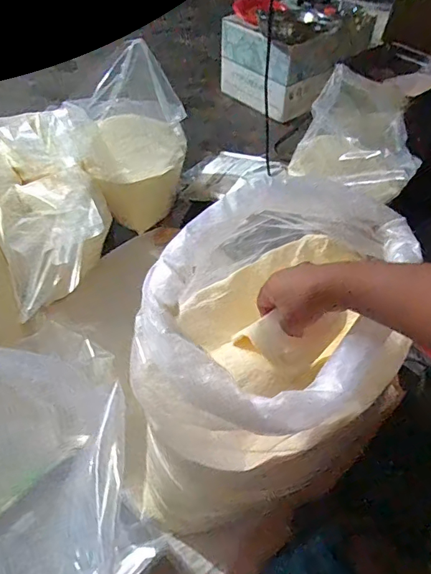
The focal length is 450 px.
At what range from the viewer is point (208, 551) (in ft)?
2.253

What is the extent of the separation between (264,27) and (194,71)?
36.6 cm

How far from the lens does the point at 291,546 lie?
0.681 m

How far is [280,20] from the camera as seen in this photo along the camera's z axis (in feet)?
4.306

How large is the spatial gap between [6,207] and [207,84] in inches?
38.44

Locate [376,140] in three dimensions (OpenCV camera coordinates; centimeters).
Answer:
(36.5, -33.2, 101.4)

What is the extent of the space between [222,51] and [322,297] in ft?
4.460

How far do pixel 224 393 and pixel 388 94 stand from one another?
2.824ft

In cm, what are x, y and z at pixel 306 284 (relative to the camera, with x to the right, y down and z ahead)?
(10.2, -0.2, 50.0)

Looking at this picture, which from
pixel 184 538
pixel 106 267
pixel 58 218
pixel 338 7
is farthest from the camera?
pixel 338 7

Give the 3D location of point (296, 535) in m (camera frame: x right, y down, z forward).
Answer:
(0.124, 0.383, 0.689)

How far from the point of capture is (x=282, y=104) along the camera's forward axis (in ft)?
4.741

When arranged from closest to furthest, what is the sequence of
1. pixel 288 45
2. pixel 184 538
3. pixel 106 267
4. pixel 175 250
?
pixel 175 250, pixel 184 538, pixel 106 267, pixel 288 45

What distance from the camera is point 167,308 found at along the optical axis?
1.505 feet

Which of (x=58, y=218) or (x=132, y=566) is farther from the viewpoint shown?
(x=58, y=218)

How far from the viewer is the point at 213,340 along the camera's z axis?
0.709m

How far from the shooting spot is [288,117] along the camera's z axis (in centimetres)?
146.6

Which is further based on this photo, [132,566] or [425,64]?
[425,64]

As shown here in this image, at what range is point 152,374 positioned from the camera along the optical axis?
456 millimetres

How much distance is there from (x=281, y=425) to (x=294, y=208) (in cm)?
38.9

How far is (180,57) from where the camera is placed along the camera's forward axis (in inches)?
62.60

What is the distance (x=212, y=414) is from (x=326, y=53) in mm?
1370

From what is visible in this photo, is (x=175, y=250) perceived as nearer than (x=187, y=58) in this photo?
Yes
